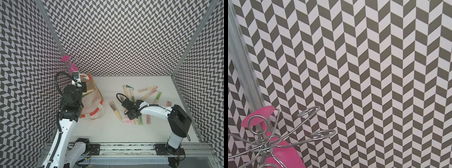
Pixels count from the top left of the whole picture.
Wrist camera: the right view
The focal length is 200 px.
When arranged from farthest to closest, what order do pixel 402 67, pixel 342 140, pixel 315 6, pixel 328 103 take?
pixel 342 140 > pixel 328 103 > pixel 402 67 > pixel 315 6

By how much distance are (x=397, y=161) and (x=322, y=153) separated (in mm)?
211

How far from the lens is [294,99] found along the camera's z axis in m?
0.506

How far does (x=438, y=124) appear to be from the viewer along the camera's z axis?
0.508 meters

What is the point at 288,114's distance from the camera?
20.51 inches

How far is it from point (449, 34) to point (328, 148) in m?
0.380

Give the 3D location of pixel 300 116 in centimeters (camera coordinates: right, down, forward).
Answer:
(-10.5, 8.6, 52.2)

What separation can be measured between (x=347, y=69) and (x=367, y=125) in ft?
0.484

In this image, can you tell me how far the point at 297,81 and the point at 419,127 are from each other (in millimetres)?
325

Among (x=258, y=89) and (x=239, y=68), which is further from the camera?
(x=258, y=89)

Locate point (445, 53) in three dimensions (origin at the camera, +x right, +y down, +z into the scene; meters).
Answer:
(0.219, -0.055, 0.463)

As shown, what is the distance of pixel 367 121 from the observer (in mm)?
521

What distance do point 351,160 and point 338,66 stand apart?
261 mm

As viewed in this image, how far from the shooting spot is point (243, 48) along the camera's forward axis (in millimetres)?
453

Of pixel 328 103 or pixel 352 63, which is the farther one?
pixel 328 103

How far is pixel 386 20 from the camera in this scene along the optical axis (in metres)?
0.451

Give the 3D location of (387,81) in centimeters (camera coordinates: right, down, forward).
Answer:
(11.0, 0.0, 48.8)

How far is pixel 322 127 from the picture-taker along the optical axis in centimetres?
53.4

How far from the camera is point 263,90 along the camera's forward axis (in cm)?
49.6

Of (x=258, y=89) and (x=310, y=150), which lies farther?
(x=310, y=150)

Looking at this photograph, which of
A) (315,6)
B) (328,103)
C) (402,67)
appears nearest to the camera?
(315,6)

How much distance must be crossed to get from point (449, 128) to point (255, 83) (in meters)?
0.488

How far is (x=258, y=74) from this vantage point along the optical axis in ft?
1.588
